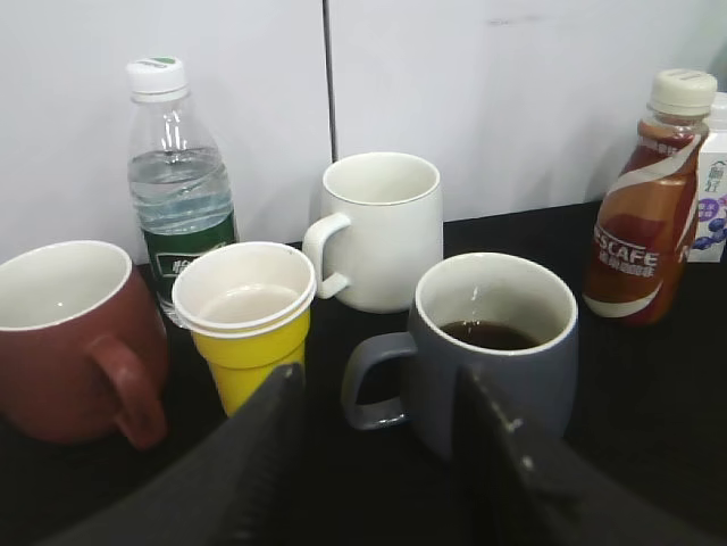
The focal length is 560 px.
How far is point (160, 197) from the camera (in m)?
0.336
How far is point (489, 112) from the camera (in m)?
0.453
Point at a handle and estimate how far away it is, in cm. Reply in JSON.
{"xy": [377, 349], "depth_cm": 27.0}
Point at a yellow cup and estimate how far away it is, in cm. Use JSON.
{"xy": [243, 296], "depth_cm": 32.6}
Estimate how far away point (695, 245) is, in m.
0.424
